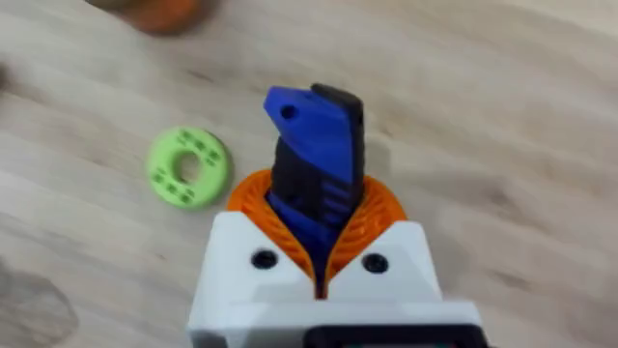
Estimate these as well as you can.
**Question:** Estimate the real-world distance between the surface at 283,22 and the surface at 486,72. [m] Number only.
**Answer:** 0.245

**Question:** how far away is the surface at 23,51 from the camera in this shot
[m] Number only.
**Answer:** 0.438

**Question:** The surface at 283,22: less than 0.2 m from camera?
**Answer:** Nope.

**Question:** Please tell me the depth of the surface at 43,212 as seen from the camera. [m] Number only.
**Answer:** 0.420

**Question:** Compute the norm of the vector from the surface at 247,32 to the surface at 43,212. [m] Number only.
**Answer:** 0.324

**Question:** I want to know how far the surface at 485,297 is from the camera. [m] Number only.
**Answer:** 0.387

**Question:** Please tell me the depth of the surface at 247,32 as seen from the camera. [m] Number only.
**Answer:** 0.424

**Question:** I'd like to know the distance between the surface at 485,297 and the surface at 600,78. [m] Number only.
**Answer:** 0.282

